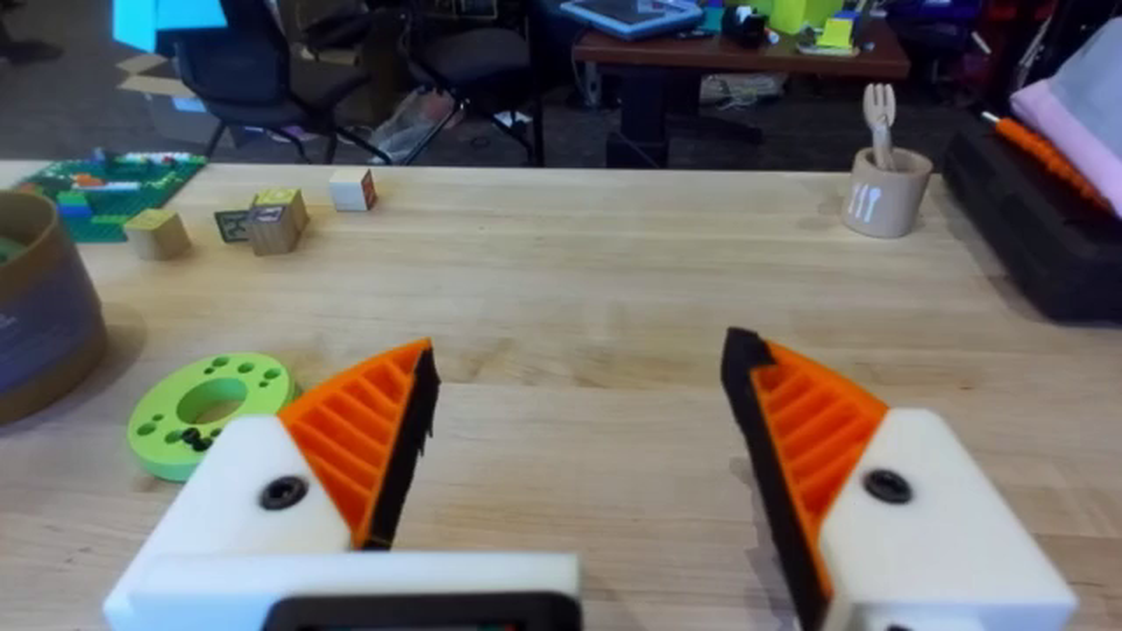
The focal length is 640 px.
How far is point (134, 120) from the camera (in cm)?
280.1
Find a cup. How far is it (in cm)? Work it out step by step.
Location: (877, 191)
Edges: (869, 236), (898, 150)
Size in the image = √((898 − 869)² + (236 − 150)²) = 91 px
Real size ≈ 7.9 cm
Distance = focal length × real size / size in the image = 640 × 7.9 / 91 = 55.6 cm
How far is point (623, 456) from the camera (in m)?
0.37
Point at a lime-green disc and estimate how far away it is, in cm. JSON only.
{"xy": [207, 405], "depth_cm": 39.6}
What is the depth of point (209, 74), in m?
2.08
